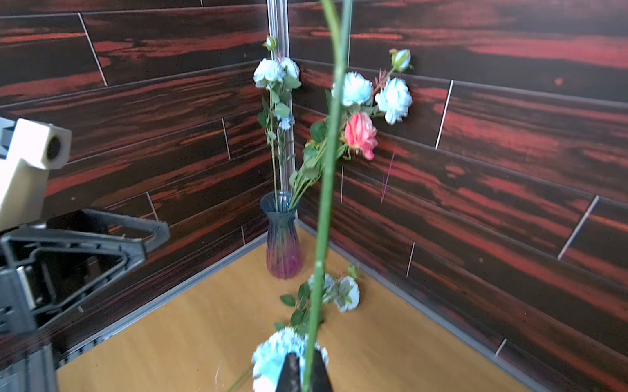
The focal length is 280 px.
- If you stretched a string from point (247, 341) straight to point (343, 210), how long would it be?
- The distance is about 16.2 inches.
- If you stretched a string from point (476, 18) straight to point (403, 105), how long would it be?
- The distance is about 5.6 inches.
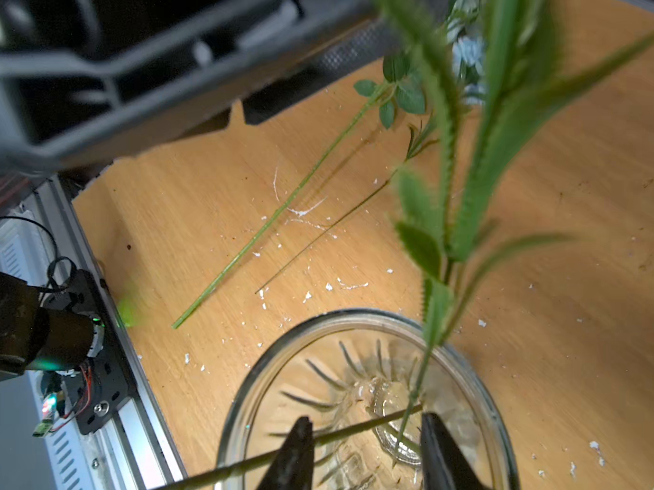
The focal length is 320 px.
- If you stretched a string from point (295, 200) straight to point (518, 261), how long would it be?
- The distance is about 10.3 inches.
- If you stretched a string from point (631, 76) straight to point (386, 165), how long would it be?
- The distance is about 11.0 inches.
